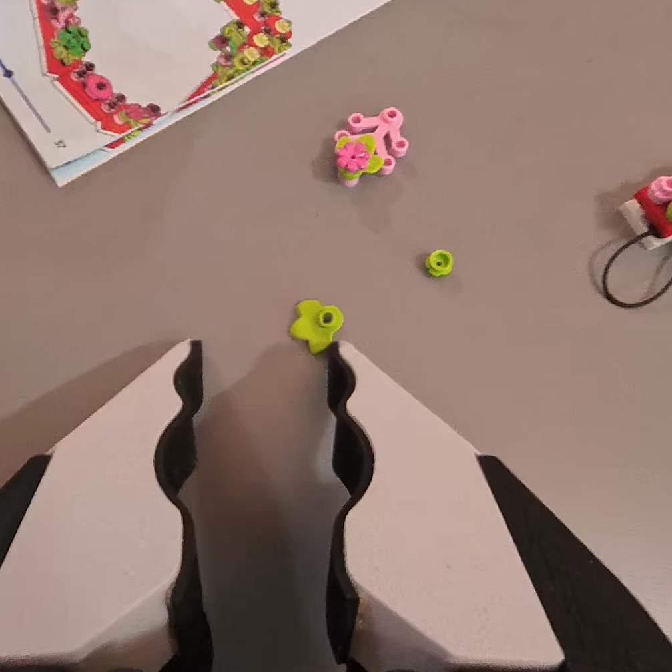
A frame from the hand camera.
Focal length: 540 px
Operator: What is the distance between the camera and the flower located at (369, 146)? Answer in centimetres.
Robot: 17.5
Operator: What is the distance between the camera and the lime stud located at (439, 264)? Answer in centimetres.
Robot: 17.0
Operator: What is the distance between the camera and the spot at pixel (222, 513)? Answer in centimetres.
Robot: 13.8
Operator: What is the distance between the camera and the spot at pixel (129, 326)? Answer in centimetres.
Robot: 15.3
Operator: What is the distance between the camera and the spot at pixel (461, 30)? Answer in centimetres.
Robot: 20.4
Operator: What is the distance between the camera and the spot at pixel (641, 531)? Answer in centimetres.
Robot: 15.0
